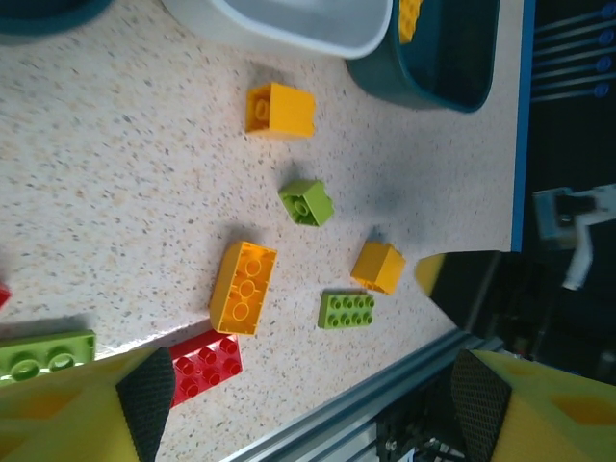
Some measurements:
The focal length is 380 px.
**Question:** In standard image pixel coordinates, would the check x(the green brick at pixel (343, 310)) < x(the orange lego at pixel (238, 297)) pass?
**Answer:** No.

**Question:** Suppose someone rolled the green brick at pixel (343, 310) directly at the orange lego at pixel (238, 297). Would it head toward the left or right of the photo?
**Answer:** Left.

